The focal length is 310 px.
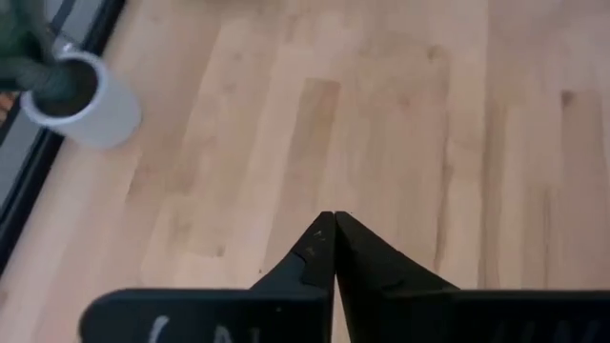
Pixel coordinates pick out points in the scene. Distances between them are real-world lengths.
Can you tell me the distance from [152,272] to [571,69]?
22.71 inches

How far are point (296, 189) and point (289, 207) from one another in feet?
0.08

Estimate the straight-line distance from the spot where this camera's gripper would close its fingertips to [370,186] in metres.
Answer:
0.27

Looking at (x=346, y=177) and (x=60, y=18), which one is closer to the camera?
(x=346, y=177)

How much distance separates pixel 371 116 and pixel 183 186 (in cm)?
25.1

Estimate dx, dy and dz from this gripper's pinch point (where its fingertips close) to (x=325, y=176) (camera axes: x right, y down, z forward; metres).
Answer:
(0.012, -0.016, 0.263)

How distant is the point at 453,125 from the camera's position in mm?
382

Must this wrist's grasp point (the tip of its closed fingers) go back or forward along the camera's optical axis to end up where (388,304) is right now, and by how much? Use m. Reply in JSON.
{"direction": "back", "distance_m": 0.055}

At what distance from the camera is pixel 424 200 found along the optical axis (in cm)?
35.7

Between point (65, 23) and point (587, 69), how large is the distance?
72.3cm

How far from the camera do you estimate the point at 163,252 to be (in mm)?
358

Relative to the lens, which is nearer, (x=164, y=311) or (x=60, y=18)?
(x=164, y=311)

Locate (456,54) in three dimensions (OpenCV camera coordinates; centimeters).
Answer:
(19.9, -16.0, 41.1)

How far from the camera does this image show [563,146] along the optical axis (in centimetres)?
36.5

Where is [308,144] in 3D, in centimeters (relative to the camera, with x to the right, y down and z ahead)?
(0.1, -3.7, 38.7)

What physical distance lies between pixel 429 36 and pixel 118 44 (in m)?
0.45

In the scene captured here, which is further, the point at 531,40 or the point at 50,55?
the point at 531,40

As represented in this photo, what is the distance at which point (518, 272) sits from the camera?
1.075 feet

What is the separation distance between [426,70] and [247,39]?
0.25 metres

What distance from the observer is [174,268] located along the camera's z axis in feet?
1.16

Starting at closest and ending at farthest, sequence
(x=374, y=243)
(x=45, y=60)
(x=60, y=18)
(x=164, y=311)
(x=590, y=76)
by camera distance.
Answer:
(x=164, y=311), (x=374, y=243), (x=45, y=60), (x=590, y=76), (x=60, y=18)

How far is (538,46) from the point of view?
0.41m

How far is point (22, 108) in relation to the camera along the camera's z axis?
41.0cm

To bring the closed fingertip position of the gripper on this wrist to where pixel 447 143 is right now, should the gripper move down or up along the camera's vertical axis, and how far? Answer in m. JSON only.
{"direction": "up", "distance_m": 0.057}

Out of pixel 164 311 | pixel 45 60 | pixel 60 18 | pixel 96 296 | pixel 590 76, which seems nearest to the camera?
pixel 164 311

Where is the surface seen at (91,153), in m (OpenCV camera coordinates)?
(-0.283, -0.027, 0.401)

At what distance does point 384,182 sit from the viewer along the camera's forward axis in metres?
0.37
